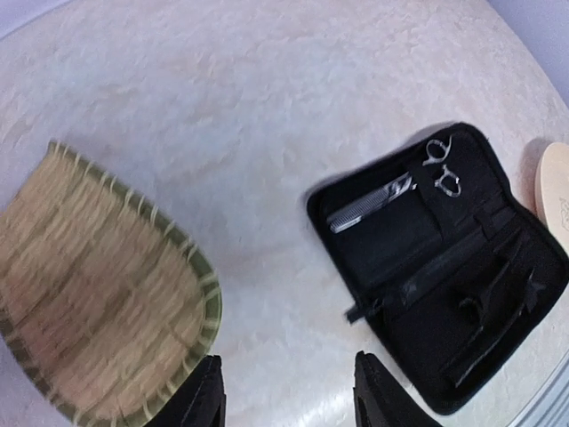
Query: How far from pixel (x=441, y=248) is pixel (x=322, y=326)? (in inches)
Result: 4.8 in
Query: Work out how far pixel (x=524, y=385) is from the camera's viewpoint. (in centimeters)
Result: 23.9 cm
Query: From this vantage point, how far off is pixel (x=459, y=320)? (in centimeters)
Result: 22.4 cm
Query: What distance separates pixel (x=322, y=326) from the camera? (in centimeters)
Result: 23.2 cm
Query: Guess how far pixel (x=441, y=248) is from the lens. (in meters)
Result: 0.250 m
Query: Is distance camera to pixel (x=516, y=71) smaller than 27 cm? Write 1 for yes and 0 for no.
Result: 0
